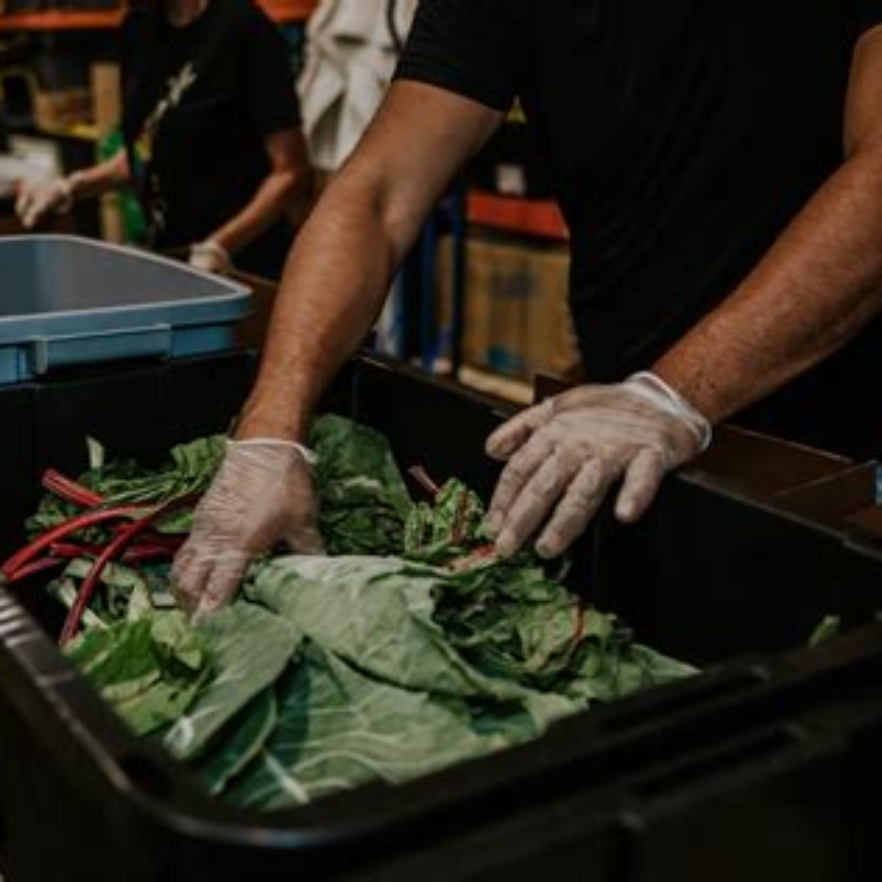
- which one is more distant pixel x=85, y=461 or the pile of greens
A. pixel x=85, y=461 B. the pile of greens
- A
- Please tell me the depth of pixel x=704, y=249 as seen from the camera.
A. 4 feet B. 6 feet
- B
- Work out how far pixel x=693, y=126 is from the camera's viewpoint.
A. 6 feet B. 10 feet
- A
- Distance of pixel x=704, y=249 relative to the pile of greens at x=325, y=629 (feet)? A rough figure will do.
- 2 feet.
